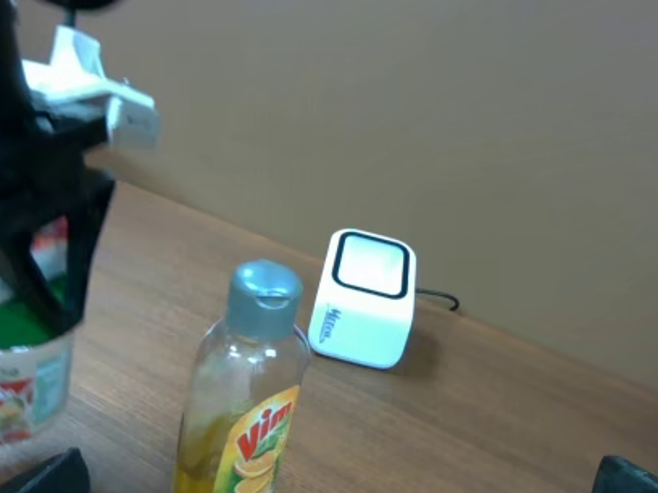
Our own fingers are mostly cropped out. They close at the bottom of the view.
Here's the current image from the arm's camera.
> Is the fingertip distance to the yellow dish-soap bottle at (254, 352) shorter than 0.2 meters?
yes
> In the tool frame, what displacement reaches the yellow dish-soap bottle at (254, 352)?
0.038 meters to the left, 0.048 meters down, 0.122 meters forward
